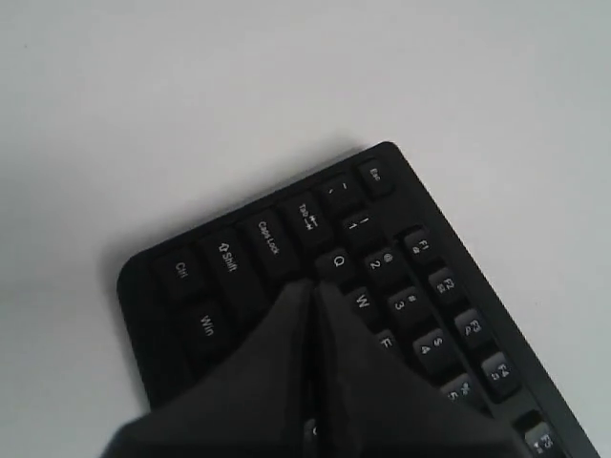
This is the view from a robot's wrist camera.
**Question:** need distance the keyboard at (229,258) to point (222,368)
**Answer:** About 0.122 m apart.

**Question:** How far away from the viewer does the keyboard at (229,258) sit?
**Answer:** It's roughly 0.195 m from the lens.

**Question:** Need to know if point (337,142) is further from the camera than point (448,23). Return a boolean.
**Answer:** false

**Question:** Which is closer to the camera if you compare point (222,368) and point (191,222)?
**Answer:** Point (222,368), by the look of it.

**Question:** Has point (365,228) got more than 0.5 m of space between it and the camera? Return a boolean.
**Answer:** false

